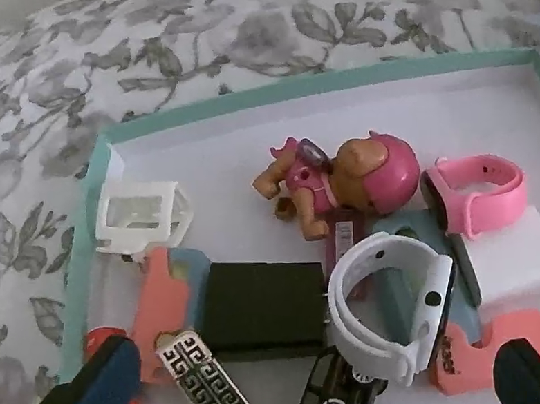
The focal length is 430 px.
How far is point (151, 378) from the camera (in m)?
0.18
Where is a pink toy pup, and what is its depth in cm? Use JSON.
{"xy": [348, 177], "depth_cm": 18.9}
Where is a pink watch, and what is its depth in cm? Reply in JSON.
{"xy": [479, 195], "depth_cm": 16.8}
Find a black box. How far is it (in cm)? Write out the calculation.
Pixel: (265, 312)
Opposite edges: (261, 262), (261, 358)
Apparent size = 358 - 262 = 96 px
Real size ≈ 4.2 cm
Depth = focal length · real size / apparent size = 430 · 4.2 / 96 = 18.8 cm
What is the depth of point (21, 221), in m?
0.27
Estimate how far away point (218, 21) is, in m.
0.35
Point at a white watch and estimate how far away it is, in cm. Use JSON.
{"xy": [389, 309], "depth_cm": 18.6}
